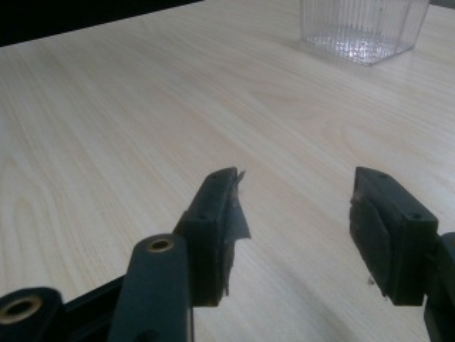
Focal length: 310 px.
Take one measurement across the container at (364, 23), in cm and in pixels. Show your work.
True span ≈ 11.9 cm
Edges: (300, 32), (418, 32)
Span in pixels = 418 - 300 = 118 px
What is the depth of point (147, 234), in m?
0.158
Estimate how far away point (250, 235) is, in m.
0.151
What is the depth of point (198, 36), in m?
0.356
